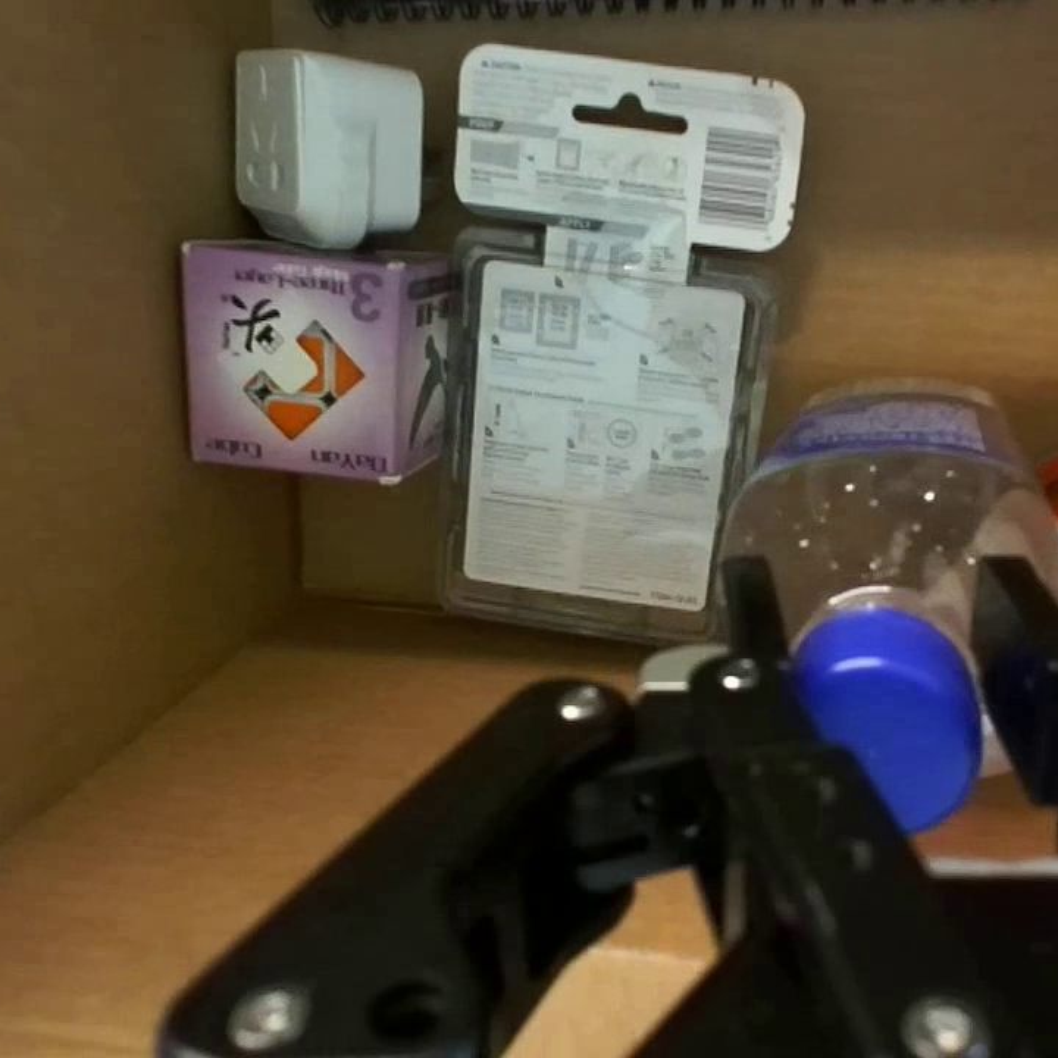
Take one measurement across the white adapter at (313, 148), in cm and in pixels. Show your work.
Real span ≈ 5.5 cm
Endpoints: (236, 148), (422, 150)
Span in the image = sqrt((422 - 236)^2 + (150 - 148)^2) = 186 px
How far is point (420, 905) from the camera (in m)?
0.089
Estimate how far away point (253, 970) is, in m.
0.082
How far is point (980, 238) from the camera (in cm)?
32.8
